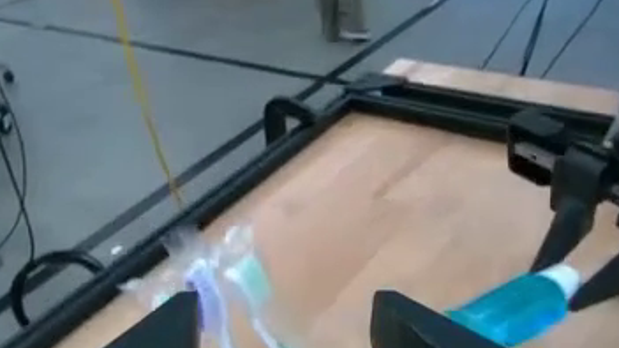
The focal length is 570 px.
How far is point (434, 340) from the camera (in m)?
0.083
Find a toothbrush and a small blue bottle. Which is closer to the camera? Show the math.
Toothbrush: at (200, 276), depth ≈ 50.2 cm
Small blue bottle: at (514, 313), depth ≈ 32.4 cm
Compare the depths: 32.4 < 50.2
Closer to the camera: small blue bottle
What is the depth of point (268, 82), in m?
2.967
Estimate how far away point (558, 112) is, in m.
0.627
